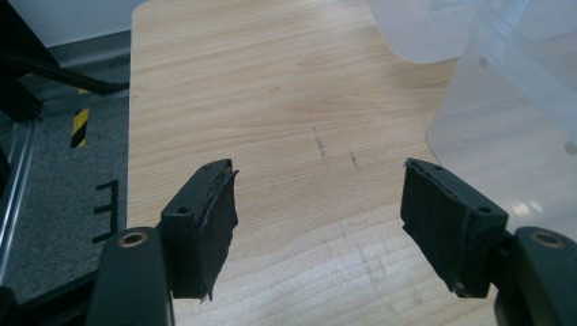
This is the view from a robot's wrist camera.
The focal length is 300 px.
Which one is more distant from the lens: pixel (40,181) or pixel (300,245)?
Pixel (40,181) is further.

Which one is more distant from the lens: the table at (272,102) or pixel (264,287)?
The table at (272,102) is further.

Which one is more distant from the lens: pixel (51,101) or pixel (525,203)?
Pixel (51,101) is further.

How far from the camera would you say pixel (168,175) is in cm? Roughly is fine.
The camera is 23 centimetres from pixel (168,175).

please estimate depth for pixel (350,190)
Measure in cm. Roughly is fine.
Pixel (350,190) sits about 21 centimetres away.

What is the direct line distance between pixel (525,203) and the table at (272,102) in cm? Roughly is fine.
roughly 19 centimetres

